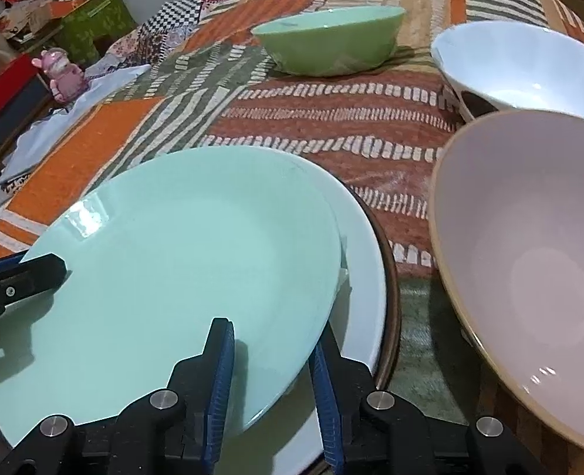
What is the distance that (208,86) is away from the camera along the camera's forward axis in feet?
1.110

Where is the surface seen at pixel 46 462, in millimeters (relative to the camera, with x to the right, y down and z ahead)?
(-48, 45, 49)

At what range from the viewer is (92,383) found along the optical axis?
0.126m

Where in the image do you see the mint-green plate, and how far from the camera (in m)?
(184, 278), 0.157 m

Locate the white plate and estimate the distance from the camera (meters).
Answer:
(365, 289), 0.133 meters

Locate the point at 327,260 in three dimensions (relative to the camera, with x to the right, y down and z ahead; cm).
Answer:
(1.3, 0.8, 13.0)

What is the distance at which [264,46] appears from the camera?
288mm

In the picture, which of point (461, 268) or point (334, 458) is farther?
point (461, 268)

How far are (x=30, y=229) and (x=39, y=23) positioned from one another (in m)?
1.512

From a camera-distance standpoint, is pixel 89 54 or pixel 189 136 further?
pixel 89 54

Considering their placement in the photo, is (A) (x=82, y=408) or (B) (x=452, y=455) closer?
(B) (x=452, y=455)

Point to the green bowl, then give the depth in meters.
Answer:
(330,37), 0.248 meters

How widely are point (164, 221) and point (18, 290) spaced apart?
0.088m

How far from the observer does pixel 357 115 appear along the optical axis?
233mm

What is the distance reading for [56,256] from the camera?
168mm

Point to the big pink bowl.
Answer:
[583, 283]

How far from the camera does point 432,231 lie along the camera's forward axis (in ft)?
0.348

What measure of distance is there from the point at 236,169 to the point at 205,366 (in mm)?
113

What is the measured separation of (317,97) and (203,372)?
0.739ft

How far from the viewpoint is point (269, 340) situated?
0.120 m

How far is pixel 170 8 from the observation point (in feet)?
3.050
